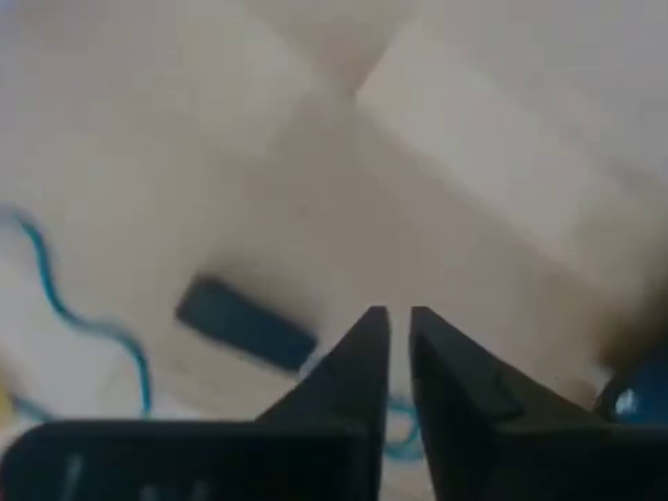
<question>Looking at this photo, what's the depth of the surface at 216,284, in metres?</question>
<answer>It's about 0.201m away.</answer>
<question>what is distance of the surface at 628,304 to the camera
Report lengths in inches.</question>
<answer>About 8.2in from the camera.</answer>
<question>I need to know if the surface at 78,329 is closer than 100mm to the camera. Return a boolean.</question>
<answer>False</answer>
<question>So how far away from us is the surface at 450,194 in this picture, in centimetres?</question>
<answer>Depth: 19.2cm.</answer>
